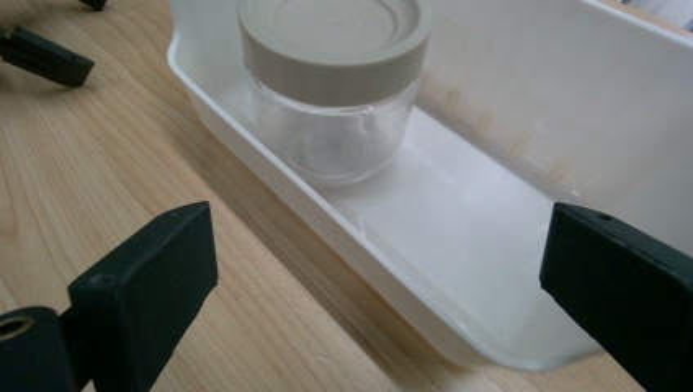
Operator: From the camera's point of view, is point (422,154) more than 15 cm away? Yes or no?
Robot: yes
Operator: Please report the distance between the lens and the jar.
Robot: 12.9 cm
